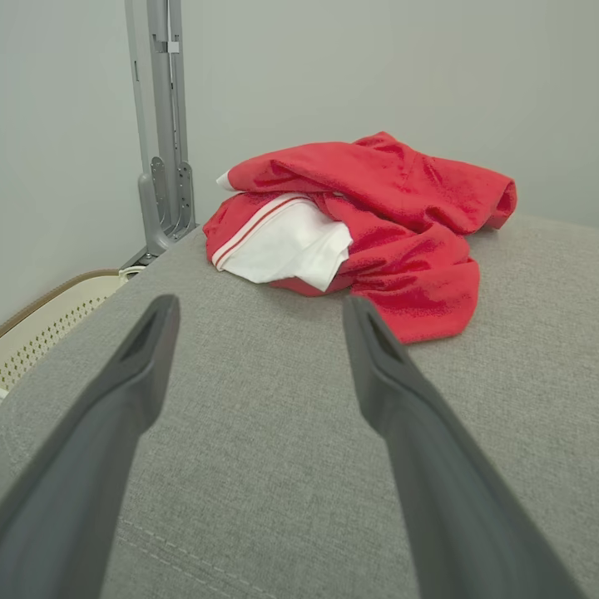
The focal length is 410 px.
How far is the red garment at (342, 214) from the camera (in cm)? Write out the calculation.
Actual size ≈ 21.8 cm
Endpoints: (231, 170), (478, 268)
Apparent size = sqrt((478 - 231)^2 + (268 - 170)^2) = 266 px
Depth = focal length * actual size / apparent size = 410 * 21.8 / 266 = 33.6 cm
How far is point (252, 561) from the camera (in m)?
0.186
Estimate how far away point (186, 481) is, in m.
0.211
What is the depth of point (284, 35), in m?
0.766
